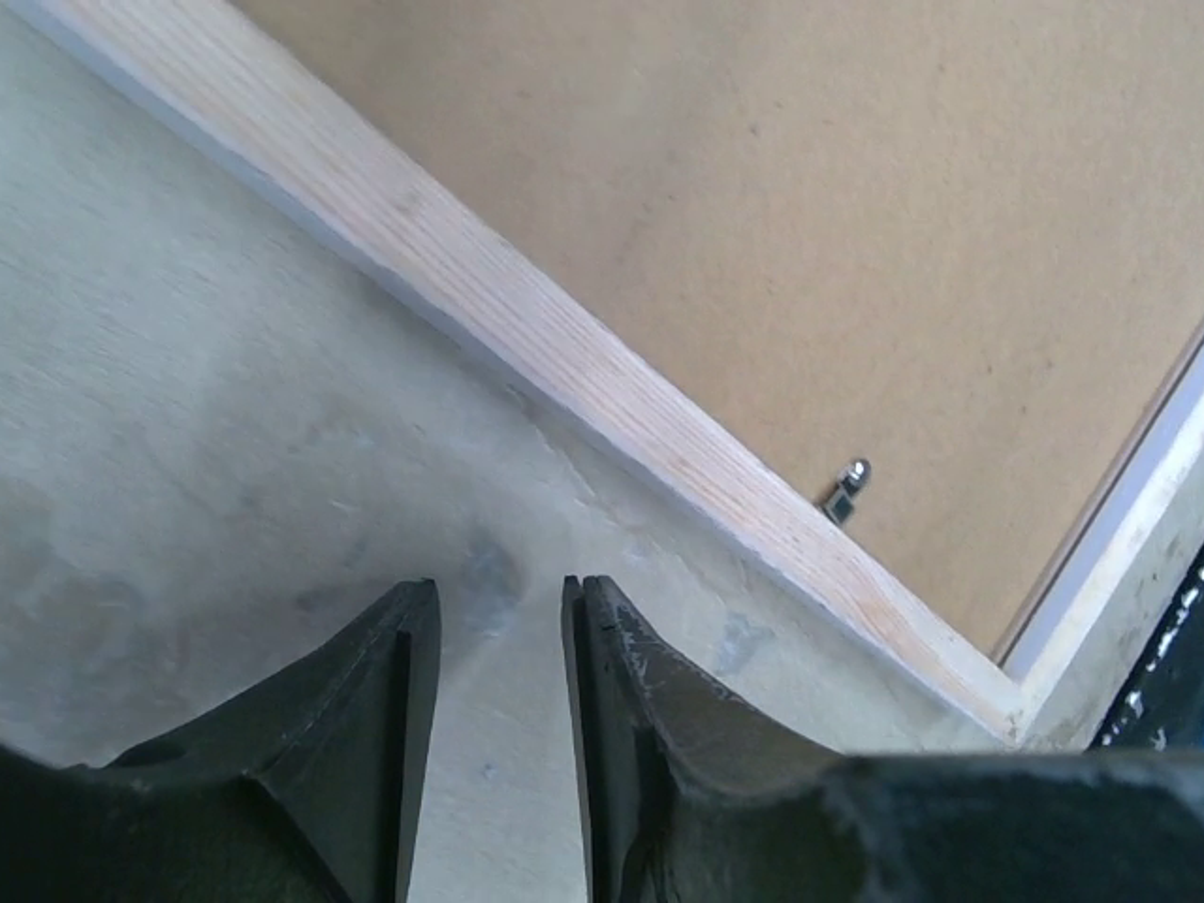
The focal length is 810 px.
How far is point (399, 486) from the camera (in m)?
0.144
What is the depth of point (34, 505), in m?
0.119
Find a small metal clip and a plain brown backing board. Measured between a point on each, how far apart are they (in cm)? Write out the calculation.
Small metal clip: at (855, 478), depth ≈ 18.2 cm
Plain brown backing board: at (898, 211), depth ≈ 16.8 cm
Offset across the image ≈ 5.6 cm
Depth offset = 18.2 − 16.8 = 1.4 cm
Total distance = √(offset across the image² + depth offset²) = √(5.6² + 1.4²) = 5.8 cm
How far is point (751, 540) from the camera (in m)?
0.168
